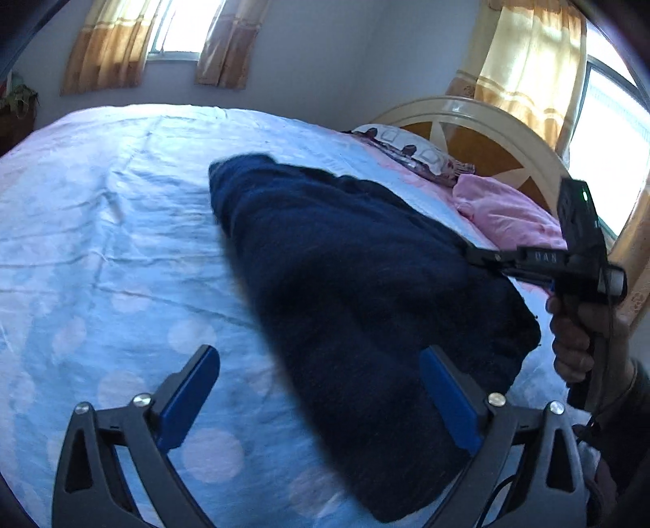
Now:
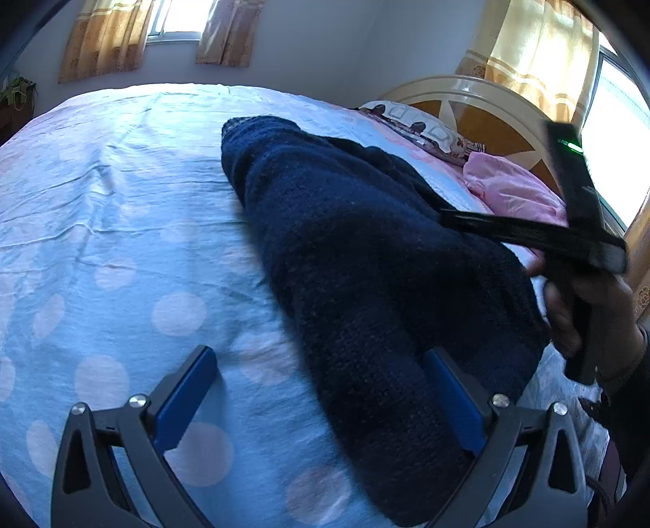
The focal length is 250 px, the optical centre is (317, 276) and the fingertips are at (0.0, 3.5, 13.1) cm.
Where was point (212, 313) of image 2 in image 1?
[222, 338]
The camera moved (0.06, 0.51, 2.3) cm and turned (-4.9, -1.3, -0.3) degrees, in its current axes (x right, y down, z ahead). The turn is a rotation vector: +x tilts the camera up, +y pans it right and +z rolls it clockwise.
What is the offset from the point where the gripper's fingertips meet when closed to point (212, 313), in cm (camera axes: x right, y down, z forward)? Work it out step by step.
In image 1: (222, 338)
Lens distortion: small
Corrected for the turn = (222, 338) rotated by (4.9, 1.3, 0.3) degrees = (230, 315)
Shift in x = 230 - 212 = 18 px
Pixels from centre = 230 - 317 = -87 px
Depth = (focal length * move right - pixels from centre * move ahead) / shift = (250 * 0.06 - (-87) * 2.3) / 18 = (15 - (-200.1)) / 18 = 215.1 / 18 = 11.9 cm
Right of the camera ~ -5.4 cm
Down from the camera ~ 1.9 cm
From the fingertips = (right, down, depth) - fingertips = (-5.4, 1.9, 11.9) - (0.0, 3.5, 13.1) = (-5.4, -1.6, -1.2) cm
Between the fingers? no
